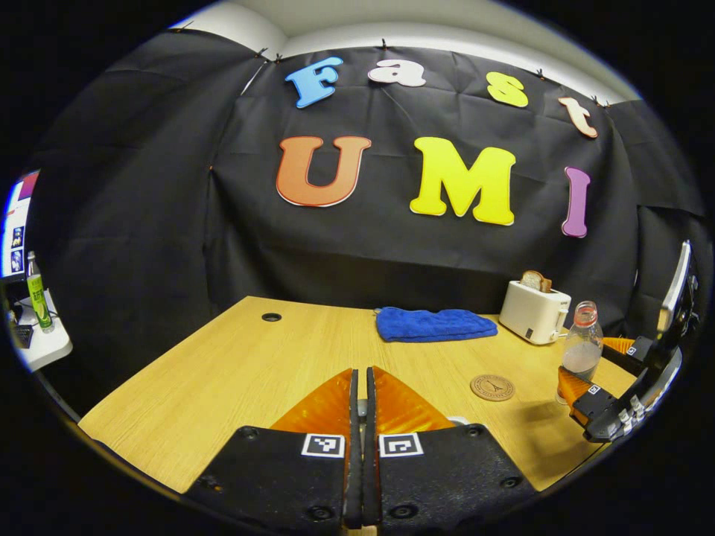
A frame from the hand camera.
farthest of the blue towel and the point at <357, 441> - the blue towel
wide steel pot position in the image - not in frame
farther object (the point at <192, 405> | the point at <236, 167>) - the point at <236, 167>
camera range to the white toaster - 0.497 m
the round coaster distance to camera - 0.333 m
